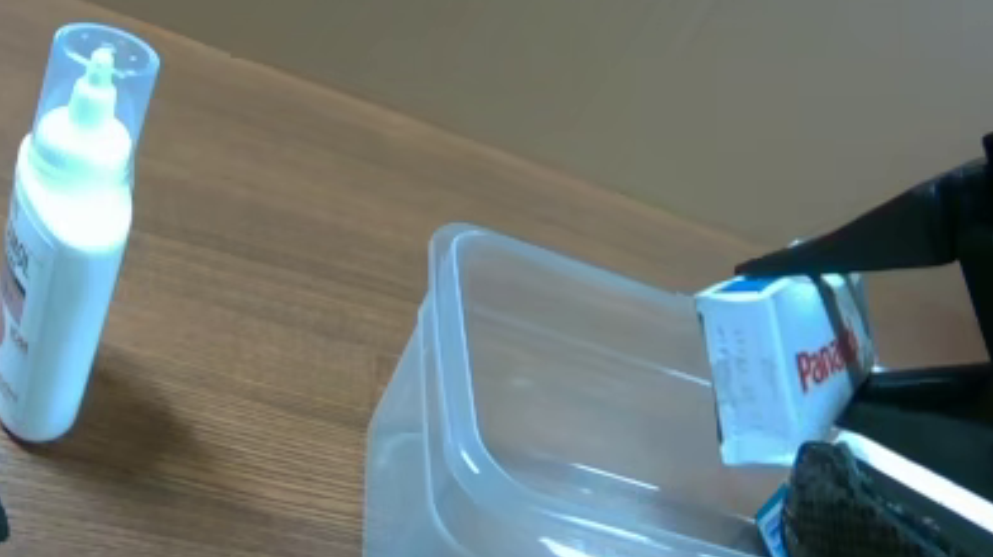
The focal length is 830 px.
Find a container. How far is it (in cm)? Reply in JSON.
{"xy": [626, 532], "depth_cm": 21.7}
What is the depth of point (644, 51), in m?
0.609
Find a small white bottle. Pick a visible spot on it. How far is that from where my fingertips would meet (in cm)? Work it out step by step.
Where the fingertips would meet: pixel (387, 482), depth ≈ 9.5 cm
Small white bottle: pixel (74, 163), depth ≈ 23.7 cm
Ahead = object depth - fingertip depth = 23.7 - 9.5 = 14.2 cm
Right of the fingertips ≈ -9.2 cm
Down from the fingertips ≈ -4.2 cm
Straight-line distance = √(ahead² + right² + down²) = √(14.2² + (-9.2)² + (-4.2)²) = 17.4 cm
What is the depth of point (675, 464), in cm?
38.0
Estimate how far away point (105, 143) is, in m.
0.239
